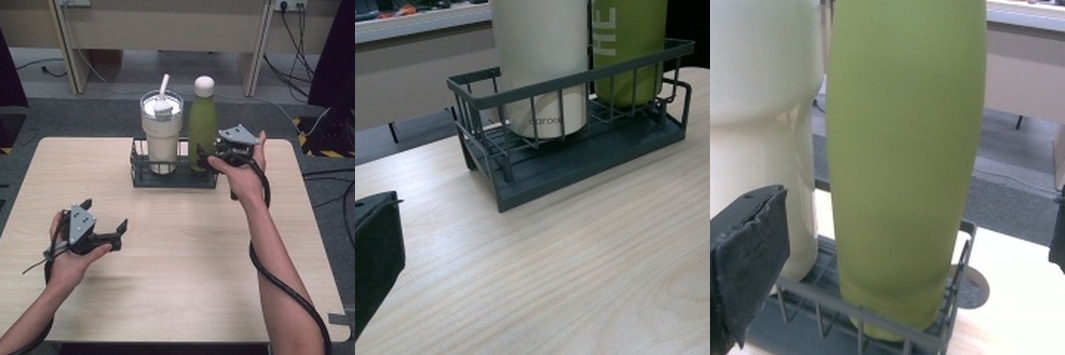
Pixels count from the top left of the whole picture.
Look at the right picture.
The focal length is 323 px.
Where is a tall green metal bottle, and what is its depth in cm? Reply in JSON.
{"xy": [902, 162], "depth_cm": 12.3}
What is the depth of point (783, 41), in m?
0.136
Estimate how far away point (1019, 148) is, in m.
1.814
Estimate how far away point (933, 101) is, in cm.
11.1
